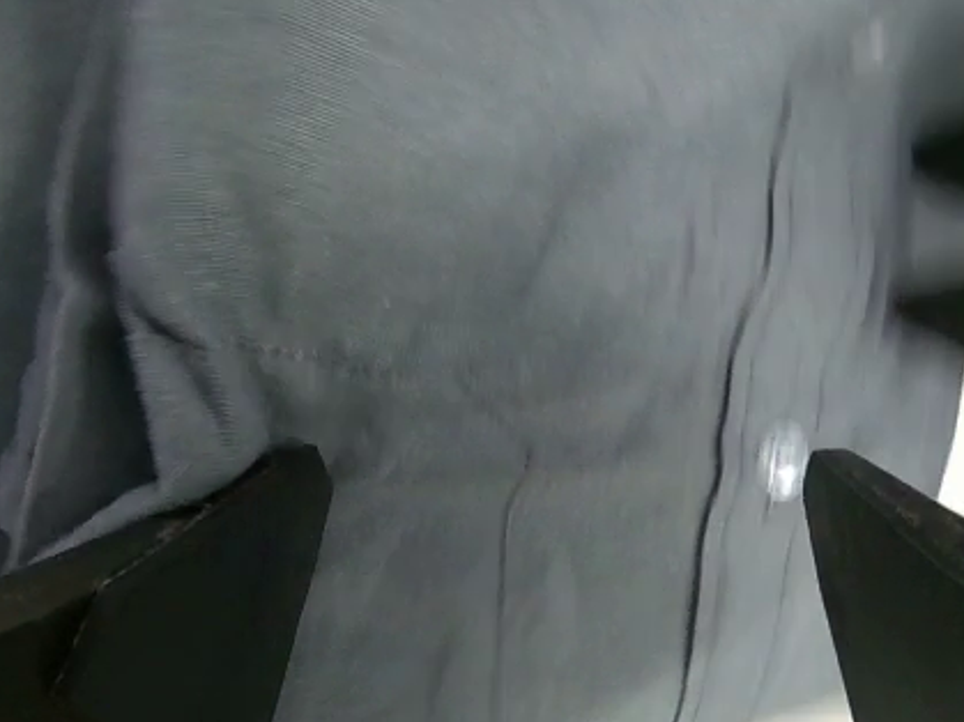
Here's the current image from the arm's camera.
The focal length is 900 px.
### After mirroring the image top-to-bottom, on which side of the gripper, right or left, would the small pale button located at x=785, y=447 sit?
Right

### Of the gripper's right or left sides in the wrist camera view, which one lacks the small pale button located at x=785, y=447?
Left

